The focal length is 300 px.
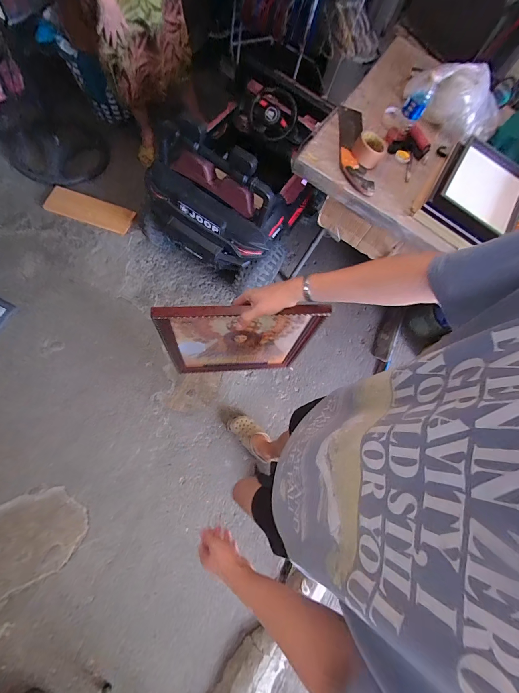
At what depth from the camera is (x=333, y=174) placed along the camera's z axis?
902 mm

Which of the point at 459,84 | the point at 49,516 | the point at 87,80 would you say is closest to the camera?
the point at 459,84

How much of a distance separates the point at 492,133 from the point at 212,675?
7.054 feet

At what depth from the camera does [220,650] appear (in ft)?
3.60

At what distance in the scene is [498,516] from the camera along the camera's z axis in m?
0.20

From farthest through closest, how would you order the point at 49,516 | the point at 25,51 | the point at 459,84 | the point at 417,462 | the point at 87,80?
the point at 87,80
the point at 25,51
the point at 49,516
the point at 459,84
the point at 417,462

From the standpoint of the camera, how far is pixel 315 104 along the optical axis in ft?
3.75

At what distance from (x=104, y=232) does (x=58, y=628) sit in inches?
64.10

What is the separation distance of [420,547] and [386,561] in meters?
0.05

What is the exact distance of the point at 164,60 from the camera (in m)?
1.32

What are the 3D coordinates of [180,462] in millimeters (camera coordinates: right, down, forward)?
(-336, 492, 1272)

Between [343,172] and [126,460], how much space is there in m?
1.31

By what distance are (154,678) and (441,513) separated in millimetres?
1395

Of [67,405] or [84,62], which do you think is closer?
[67,405]

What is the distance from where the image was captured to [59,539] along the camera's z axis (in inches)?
44.03

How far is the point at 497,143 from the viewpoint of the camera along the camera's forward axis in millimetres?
998

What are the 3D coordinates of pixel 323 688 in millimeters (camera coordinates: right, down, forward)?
(68, 366, 322)

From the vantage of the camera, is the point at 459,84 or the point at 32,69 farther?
the point at 32,69

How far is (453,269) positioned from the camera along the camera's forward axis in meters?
0.34

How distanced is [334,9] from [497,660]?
251.3cm

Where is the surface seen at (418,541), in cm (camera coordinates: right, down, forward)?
(13.0, 15.9, 24.5)

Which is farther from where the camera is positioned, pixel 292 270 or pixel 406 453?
pixel 292 270

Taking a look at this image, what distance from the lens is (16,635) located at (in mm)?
1008
